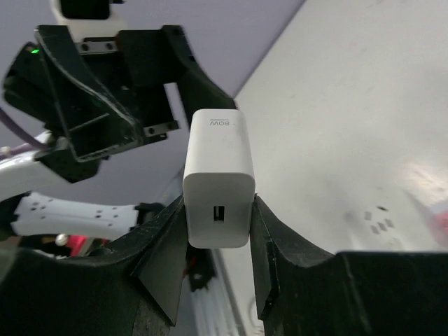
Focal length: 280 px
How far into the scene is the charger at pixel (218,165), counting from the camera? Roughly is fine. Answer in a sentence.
The charger at pixel (218,165) appears at a camera distance of 12 cm.
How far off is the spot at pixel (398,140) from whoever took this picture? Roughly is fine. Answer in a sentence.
Seen from the camera, the spot at pixel (398,140) lies at a depth of 34 cm.
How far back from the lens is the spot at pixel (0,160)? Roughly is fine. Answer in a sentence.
Seen from the camera, the spot at pixel (0,160) lies at a depth of 37 cm.
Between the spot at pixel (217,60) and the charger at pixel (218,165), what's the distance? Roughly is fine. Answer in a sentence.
In the real scene, the spot at pixel (217,60) and the charger at pixel (218,165) are separated by 64 cm, point to point.
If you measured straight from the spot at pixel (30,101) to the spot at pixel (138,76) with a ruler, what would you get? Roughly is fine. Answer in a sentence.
Taking depth into account, the spot at pixel (30,101) and the spot at pixel (138,76) are 12 cm apart.
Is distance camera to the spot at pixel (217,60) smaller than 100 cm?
Yes
